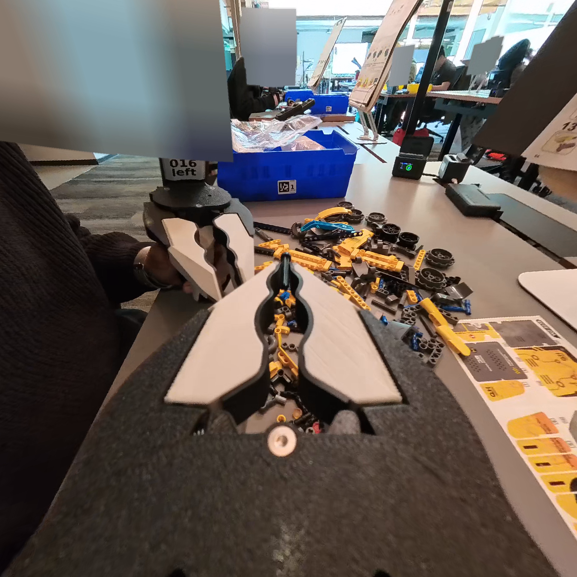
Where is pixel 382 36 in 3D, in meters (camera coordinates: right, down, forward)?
(0.415, -1.109, 1.066)

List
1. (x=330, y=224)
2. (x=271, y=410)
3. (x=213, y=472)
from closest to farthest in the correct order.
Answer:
(x=213, y=472)
(x=271, y=410)
(x=330, y=224)

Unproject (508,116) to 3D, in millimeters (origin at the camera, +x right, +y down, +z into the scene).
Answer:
(275, -215, 303)

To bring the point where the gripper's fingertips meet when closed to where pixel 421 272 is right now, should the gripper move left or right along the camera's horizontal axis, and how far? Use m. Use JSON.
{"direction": "right", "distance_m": 0.181}

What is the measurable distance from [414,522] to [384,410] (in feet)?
0.075

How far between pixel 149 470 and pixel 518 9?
25.368 ft

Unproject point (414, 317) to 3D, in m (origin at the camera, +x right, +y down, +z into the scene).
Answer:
(0.143, 0.033, 0.275)

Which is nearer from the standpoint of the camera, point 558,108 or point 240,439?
point 240,439

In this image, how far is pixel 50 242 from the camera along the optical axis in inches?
9.60

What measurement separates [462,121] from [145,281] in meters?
3.701

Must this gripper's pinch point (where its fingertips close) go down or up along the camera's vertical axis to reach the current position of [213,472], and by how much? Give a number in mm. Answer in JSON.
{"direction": "down", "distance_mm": 50}

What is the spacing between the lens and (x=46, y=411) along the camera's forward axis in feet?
0.654

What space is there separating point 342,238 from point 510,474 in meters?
0.333

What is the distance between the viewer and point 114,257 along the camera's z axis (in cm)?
33.7

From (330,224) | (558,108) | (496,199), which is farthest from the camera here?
(496,199)

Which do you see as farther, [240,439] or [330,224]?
[330,224]

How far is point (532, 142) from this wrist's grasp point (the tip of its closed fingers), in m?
0.341

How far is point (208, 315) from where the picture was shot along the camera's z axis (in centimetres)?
9.4

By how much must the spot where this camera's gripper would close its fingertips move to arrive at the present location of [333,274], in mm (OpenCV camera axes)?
(63, -6, 187)

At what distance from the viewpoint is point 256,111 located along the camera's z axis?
1.982 m

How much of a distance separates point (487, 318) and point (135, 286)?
462 mm

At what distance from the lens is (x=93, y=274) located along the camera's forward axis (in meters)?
0.292

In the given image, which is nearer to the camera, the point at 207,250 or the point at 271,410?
the point at 271,410

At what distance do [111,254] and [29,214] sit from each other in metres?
0.112

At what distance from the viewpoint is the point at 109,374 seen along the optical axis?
0.264 metres

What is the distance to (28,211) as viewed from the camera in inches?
8.97

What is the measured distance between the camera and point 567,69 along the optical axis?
261 millimetres
